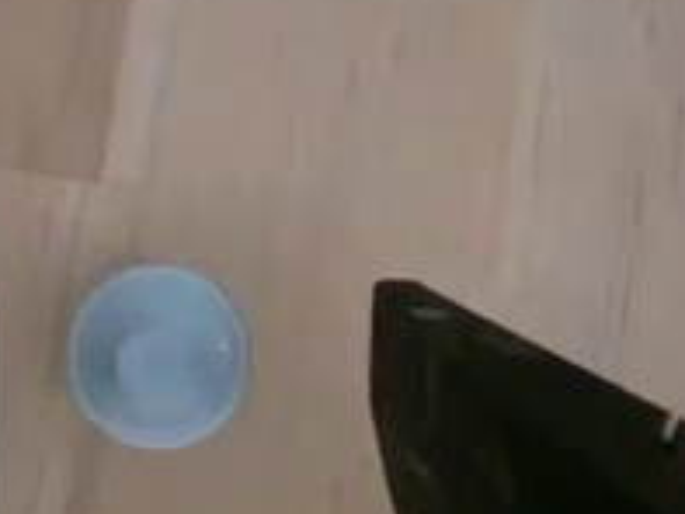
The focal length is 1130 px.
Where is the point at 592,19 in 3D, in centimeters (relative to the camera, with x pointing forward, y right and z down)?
(15.0, 3.1, -3.0)

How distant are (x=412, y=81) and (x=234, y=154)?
0.024m

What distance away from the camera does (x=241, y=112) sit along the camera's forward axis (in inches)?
5.65

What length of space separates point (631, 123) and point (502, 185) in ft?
0.058

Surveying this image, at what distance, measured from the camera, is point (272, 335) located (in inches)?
5.61

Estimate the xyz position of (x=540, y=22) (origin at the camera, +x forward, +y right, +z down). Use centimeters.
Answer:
(14.9, 2.4, -3.0)

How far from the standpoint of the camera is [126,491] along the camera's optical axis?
0.139m

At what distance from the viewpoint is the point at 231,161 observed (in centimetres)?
14.3

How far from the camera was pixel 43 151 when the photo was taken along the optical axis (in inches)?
5.50

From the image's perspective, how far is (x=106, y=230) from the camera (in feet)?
0.460

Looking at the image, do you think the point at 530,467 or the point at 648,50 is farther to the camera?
the point at 648,50

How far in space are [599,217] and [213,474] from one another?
0.057 meters

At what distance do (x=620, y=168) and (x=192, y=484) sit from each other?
65 mm

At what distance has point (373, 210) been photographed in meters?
0.145

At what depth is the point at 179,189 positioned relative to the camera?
0.466ft

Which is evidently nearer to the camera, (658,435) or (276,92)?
(658,435)

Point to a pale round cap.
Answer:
(161,355)
